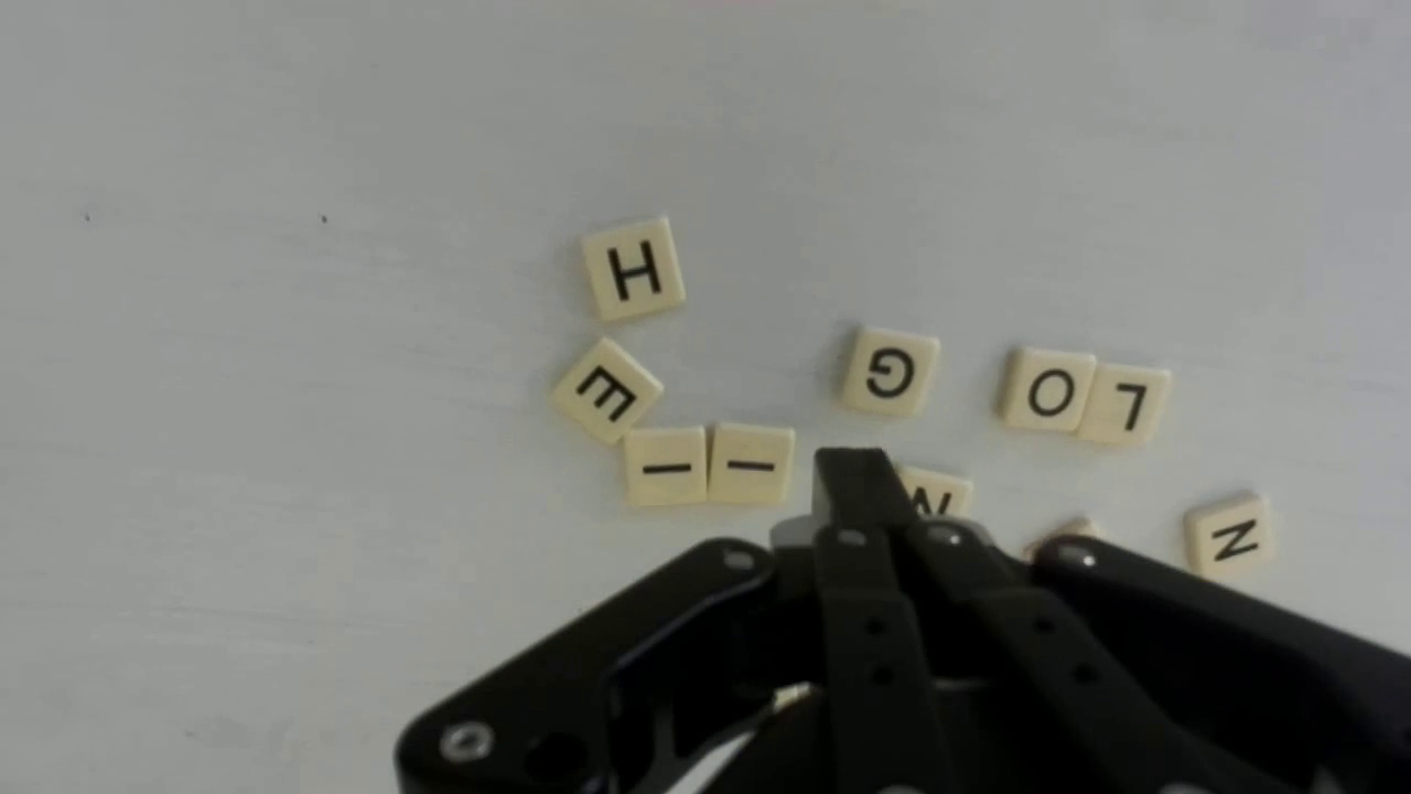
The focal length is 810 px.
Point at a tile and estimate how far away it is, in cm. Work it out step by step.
Location: (891, 372)
Edges: (846, 365), (931, 380)
Size in the image = √((931 − 846)² + (380 − 365)²) = 86 px
Physical size ≈ 2.0 cm
Distance from the camera = focal length × physical size / size in the image = 810 × 2.0 / 86 = 18.8 cm
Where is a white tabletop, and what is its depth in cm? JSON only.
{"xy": [276, 573], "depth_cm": 19.4}
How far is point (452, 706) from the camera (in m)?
0.091
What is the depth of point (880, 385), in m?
0.186
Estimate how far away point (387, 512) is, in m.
0.191
